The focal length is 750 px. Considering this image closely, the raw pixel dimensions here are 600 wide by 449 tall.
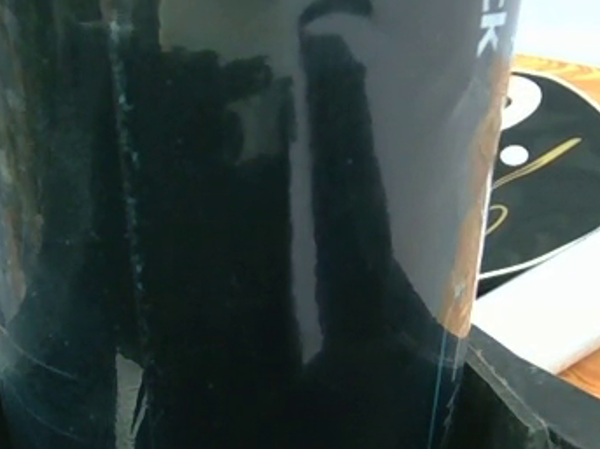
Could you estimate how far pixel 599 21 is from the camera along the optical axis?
0.704 meters

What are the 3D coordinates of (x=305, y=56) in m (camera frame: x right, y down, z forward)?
(0.000, -0.014, 0.061)

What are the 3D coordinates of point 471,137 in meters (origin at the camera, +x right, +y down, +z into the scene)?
(0.017, -0.009, 0.076)

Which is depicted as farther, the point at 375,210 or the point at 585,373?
the point at 585,373

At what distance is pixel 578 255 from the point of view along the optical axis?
50.0 cm

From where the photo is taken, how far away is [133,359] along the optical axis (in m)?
0.073

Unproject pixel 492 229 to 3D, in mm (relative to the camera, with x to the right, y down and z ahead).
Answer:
(141, 4, 573)

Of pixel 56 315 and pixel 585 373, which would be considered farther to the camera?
pixel 585 373

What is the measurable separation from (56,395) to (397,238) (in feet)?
0.133

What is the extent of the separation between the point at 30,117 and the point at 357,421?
4.7 centimetres

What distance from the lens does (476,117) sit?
7.5cm

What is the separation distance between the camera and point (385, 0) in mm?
61

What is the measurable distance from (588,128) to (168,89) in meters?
0.622

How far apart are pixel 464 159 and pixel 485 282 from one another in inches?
18.85

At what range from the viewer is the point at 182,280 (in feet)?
0.224

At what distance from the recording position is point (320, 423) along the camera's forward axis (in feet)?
0.262

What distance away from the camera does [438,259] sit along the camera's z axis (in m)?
0.080

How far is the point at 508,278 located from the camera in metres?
0.539

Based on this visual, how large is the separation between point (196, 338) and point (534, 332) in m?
0.427
